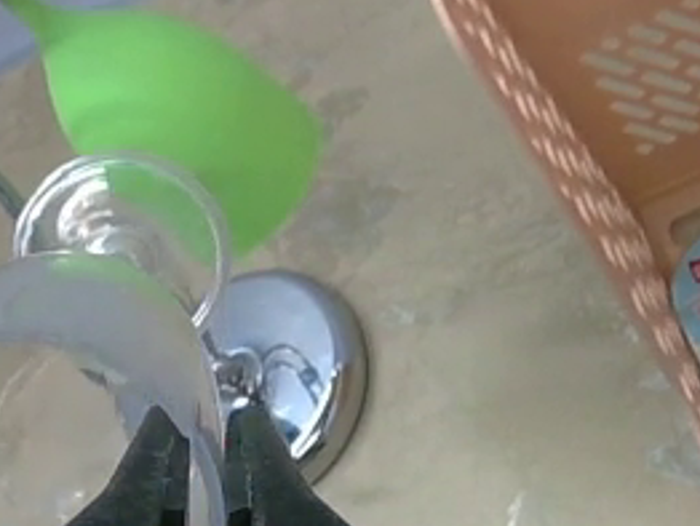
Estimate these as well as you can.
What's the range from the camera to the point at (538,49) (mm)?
423 millimeters
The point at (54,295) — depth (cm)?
15.5 centimeters
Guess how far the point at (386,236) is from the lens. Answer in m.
0.628 meters
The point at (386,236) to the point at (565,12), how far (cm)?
23.7 centimeters
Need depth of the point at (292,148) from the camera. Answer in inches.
16.9 inches
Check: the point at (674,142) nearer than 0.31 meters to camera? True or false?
false
